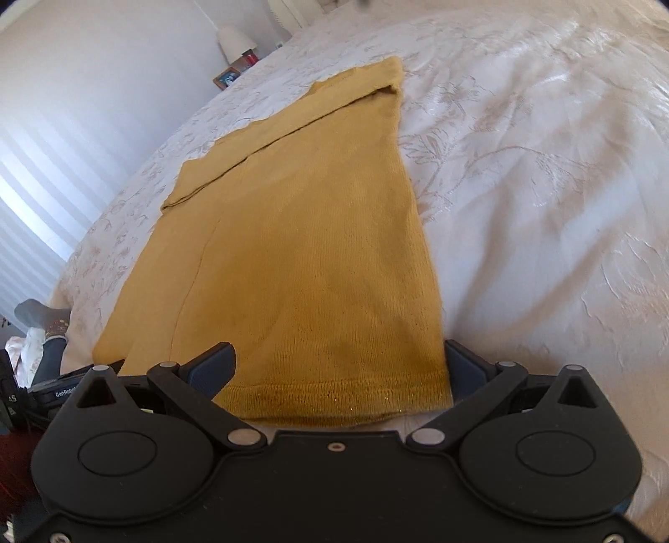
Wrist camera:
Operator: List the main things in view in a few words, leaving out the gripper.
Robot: folded garment, bed with patterned cover, lamp, striped wall
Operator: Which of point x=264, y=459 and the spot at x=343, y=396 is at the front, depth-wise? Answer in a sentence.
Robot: Comparing how far point x=264, y=459 and the spot at x=343, y=396 are from the camera, the nearer is point x=264, y=459.
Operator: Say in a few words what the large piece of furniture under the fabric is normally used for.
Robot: sleeping or resting on
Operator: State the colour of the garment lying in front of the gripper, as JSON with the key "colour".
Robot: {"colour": "mustard yellow"}
